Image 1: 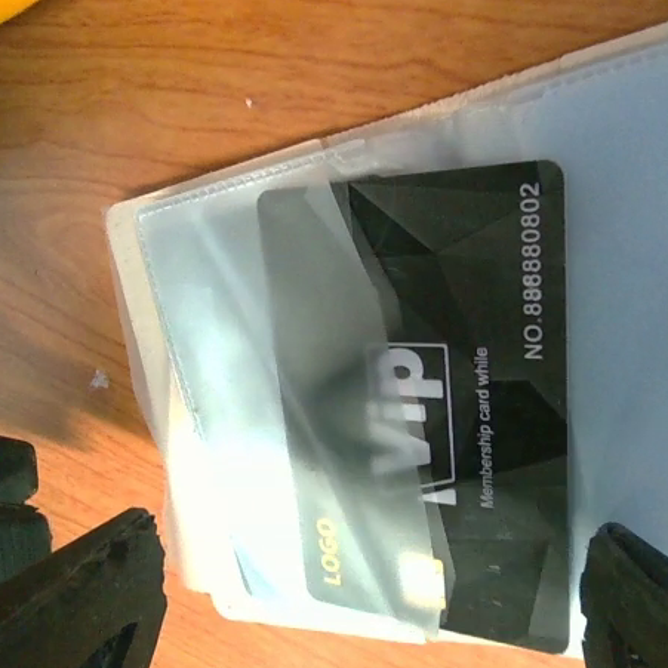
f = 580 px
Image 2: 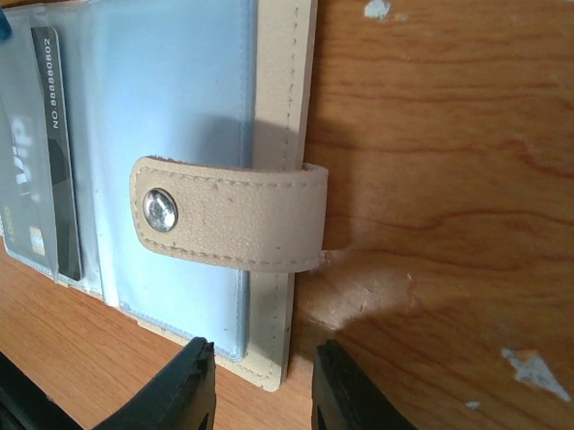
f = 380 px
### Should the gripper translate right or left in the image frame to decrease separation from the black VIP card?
left

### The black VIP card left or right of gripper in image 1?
right

